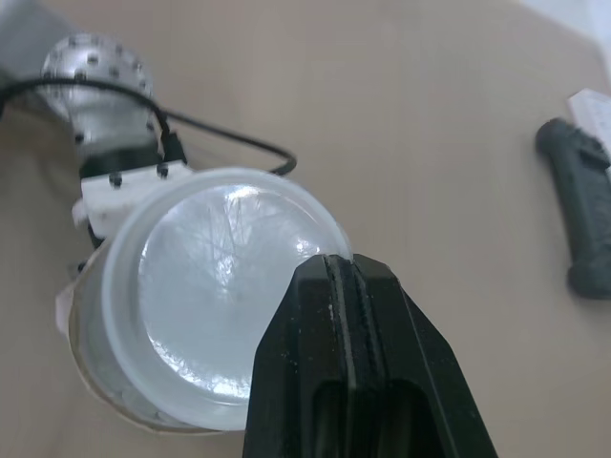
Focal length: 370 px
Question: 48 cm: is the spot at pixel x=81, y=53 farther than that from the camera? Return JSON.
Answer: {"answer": false}

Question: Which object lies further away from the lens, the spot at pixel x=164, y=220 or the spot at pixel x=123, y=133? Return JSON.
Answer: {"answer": "spot at pixel x=123, y=133"}

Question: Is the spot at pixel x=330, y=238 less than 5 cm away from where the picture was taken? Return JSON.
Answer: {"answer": false}

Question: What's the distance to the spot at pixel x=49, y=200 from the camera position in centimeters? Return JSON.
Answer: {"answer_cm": 24.9}

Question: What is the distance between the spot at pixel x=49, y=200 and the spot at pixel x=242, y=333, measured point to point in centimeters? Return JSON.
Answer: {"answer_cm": 21.3}

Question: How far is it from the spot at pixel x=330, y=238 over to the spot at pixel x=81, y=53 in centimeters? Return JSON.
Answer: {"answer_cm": 19.9}

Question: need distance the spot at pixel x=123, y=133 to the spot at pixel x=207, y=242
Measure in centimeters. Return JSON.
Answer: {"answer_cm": 14.9}

